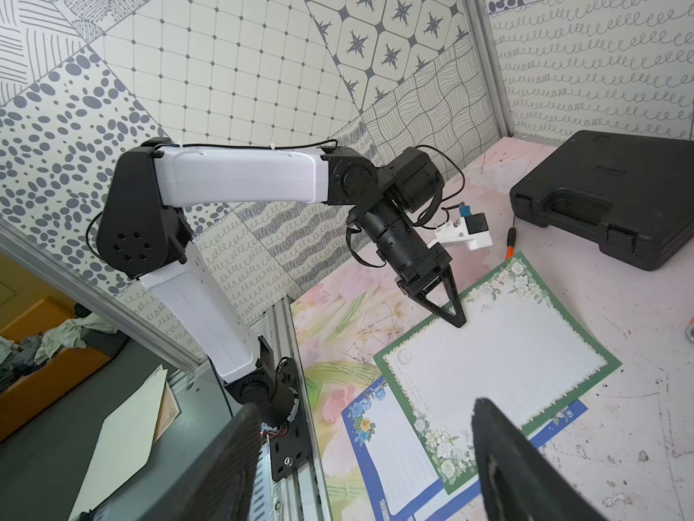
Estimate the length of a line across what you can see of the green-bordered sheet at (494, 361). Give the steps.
Physical size ~ 26.4 cm
Endpoints: (411, 425), (565, 309)
Size in the image = sqrt((565 - 411)**2 + (425 - 309)**2) = 193 px
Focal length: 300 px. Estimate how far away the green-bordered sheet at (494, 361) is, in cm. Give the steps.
Distance = focal length * physical size / size in the image = 300 * 26.4 / 193 = 41.0 cm
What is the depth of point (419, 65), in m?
0.69
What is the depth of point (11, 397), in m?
2.83
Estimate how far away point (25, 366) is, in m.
2.91
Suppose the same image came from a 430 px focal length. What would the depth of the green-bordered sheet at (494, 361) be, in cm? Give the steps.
Distance = focal length * physical size / size in the image = 430 * 26.4 / 193 = 58.8 cm
